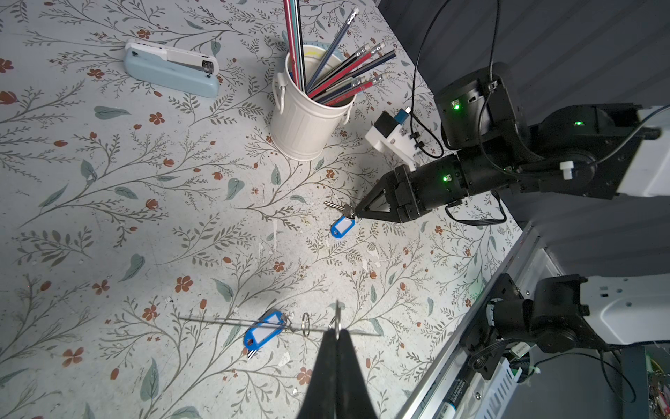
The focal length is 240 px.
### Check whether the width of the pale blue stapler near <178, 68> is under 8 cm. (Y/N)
Y

